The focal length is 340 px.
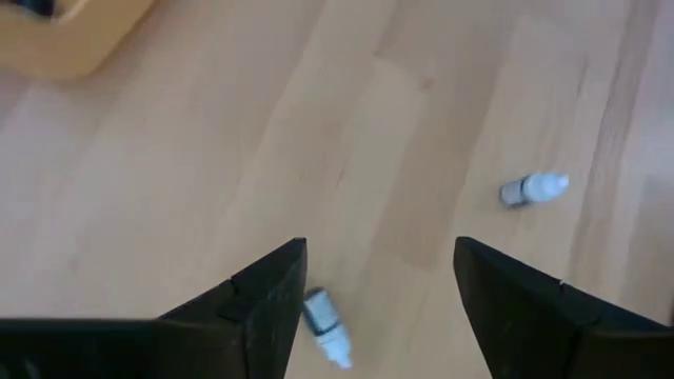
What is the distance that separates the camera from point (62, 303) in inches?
7.49

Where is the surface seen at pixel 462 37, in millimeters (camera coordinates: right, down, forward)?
(95, -121, 263)

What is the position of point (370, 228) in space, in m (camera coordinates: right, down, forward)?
(0.020, 0.024, 0.226)

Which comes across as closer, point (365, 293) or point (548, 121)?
point (365, 293)

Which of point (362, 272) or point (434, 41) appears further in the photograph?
point (434, 41)

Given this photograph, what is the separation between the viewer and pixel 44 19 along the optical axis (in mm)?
157

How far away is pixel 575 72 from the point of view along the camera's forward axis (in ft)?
0.901

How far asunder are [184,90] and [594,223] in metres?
0.309

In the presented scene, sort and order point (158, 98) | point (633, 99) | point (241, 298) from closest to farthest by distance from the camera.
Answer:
point (241, 298) → point (158, 98) → point (633, 99)

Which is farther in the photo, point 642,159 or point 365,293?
point 642,159

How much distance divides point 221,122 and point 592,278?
28.5 centimetres

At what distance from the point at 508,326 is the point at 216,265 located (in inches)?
6.84

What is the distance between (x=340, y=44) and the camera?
0.803 ft

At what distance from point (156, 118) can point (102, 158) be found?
0.130ft

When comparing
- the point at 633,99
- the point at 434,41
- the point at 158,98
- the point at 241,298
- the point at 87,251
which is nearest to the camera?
the point at 241,298

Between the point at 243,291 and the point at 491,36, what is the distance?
11.08 inches

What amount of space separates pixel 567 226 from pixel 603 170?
59 millimetres

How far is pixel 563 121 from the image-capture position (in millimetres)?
265

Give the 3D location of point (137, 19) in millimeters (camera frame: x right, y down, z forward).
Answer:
(-129, -110, 215)

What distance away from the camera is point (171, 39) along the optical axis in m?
0.225

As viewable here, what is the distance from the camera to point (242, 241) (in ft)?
0.695

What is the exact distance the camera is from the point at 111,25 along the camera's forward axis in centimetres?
19.6

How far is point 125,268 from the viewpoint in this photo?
19.8 centimetres
